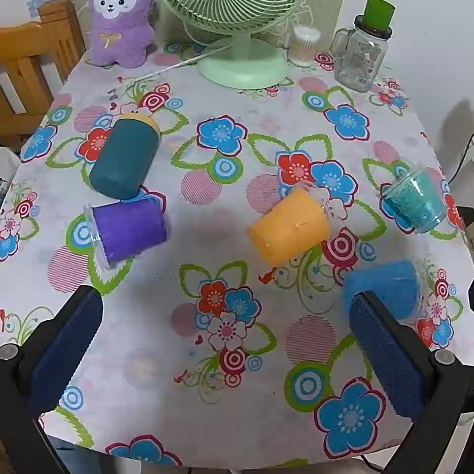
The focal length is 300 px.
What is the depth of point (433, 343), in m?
0.28
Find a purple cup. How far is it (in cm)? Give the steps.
Location: (127, 228)
Edge pixels: (125, 201), (139, 254)
Span in pixels = √((139 − 125)² + (254 − 201)²) = 55 px
Physical span ≈ 5.8 cm
Depth = focal length × physical span ÷ span in pixels = 300 × 5.8 ÷ 55 = 31.6 cm
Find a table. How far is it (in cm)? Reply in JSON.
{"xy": [142, 371], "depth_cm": 27.3}
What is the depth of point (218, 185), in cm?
39.8
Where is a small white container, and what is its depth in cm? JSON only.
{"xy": [305, 45], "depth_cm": 52.1}
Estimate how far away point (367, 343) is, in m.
0.09
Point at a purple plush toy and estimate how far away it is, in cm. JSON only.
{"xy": [121, 11], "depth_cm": 45.4}
